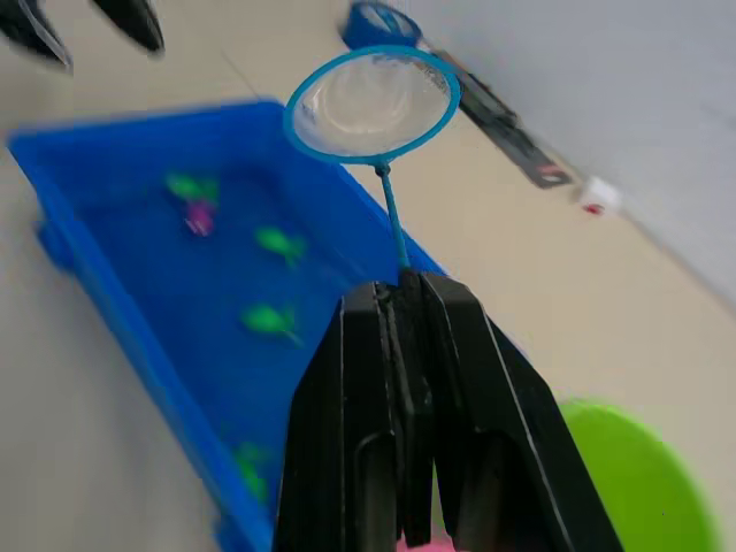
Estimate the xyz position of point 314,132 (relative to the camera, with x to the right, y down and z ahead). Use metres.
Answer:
(-0.024, -0.065, 0.209)

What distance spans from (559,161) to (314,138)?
2.047 ft

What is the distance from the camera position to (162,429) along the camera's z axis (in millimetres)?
244

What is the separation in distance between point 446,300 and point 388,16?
79.8 centimetres

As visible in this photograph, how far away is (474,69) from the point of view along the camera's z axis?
0.83 m

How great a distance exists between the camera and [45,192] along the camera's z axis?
24.5cm

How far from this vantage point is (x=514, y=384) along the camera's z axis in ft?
0.20

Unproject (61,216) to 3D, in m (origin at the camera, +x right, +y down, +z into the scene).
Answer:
(-0.165, -0.030, 0.241)

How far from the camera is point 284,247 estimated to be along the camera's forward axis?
34.6cm

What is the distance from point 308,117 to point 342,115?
0.02m

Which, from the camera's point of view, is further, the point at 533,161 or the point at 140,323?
the point at 533,161

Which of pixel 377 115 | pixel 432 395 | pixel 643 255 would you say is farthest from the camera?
pixel 643 255

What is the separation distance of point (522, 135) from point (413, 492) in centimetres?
74.8

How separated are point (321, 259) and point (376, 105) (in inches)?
6.99

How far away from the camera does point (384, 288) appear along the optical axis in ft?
0.28

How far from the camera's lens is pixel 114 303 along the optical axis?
0.726 feet

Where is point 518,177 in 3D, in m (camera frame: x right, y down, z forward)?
(0.216, -0.134, 0.634)

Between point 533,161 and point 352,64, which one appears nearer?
point 352,64

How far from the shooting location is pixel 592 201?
2.181 feet

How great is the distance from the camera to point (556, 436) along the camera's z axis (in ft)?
0.19

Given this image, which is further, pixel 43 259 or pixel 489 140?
pixel 489 140

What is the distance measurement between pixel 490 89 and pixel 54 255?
75.4 cm

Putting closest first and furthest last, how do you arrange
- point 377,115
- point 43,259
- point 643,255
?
point 377,115 < point 43,259 < point 643,255
